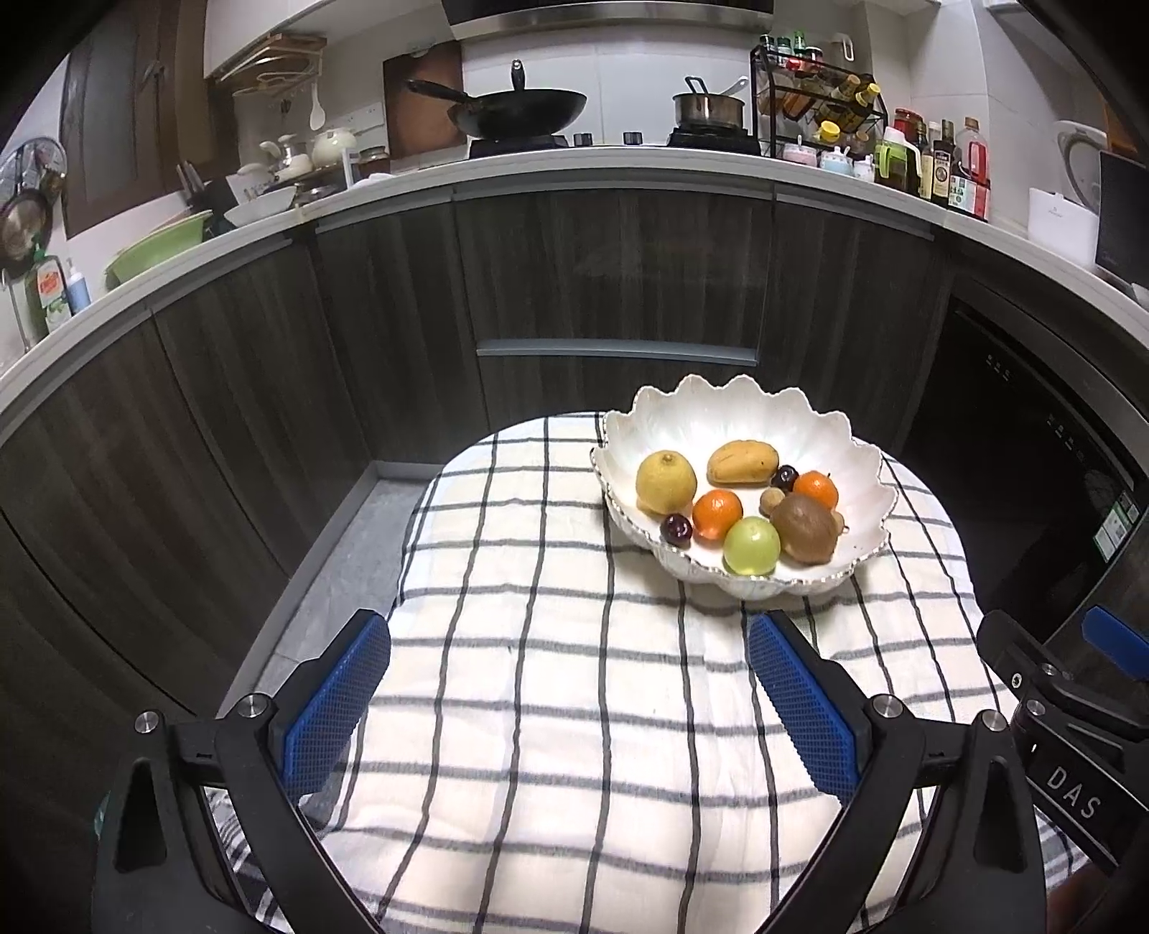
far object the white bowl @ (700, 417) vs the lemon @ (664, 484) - the white bowl
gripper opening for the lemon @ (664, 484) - 0.05 meters
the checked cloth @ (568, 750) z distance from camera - 0.25 meters
